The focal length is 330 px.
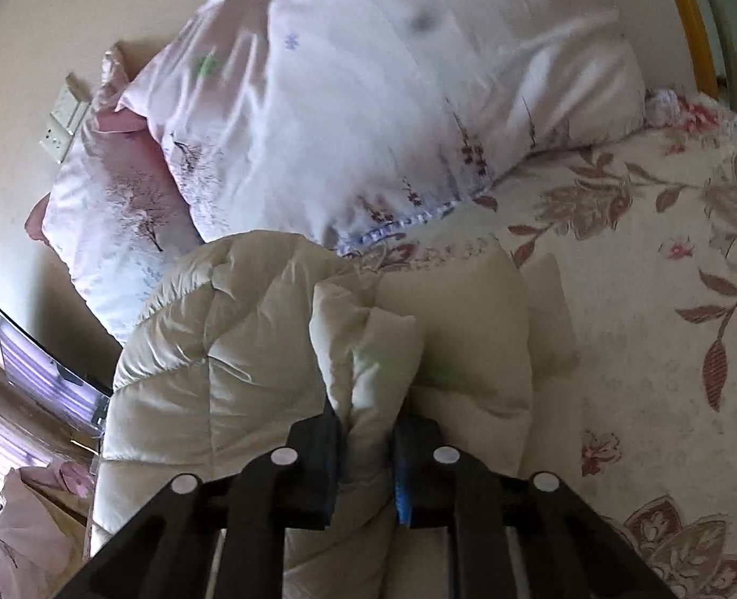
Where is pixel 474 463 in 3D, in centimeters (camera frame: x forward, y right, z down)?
(7.2, 2.7, 4.1)

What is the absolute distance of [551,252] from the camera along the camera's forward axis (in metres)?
0.20

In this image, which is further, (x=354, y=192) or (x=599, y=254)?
(x=354, y=192)

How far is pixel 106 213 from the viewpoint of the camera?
34.7 centimetres

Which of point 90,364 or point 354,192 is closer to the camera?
point 354,192

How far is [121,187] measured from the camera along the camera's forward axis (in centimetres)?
32.8

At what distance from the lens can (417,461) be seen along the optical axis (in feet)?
0.25

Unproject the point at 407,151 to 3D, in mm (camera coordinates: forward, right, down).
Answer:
(234, 31, -114)

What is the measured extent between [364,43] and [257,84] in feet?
0.37

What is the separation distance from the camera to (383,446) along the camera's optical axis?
0.09 m

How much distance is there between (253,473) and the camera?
0.07m

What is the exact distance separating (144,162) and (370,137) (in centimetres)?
31.5

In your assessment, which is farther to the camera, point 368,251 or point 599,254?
point 368,251

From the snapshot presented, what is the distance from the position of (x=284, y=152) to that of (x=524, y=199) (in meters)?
0.21

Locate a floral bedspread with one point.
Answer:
[660,297]

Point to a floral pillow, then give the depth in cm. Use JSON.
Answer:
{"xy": [392, 99], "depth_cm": 20.6}

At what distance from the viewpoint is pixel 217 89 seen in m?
0.25

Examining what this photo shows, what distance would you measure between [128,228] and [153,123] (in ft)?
0.51

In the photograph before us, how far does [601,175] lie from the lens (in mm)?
205
